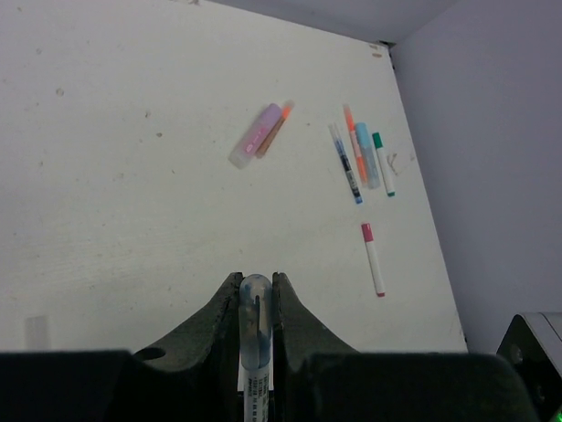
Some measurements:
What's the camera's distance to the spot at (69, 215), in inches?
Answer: 14.0 inches from the camera.
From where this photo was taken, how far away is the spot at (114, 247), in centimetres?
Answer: About 37.2 centimetres from the camera.
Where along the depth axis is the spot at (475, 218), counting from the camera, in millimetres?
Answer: Roughly 710 millimetres from the viewpoint.
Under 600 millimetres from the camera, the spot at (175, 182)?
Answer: yes
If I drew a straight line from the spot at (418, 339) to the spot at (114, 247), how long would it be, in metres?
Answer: Close to 0.517 metres.
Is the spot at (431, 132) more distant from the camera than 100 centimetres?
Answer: no
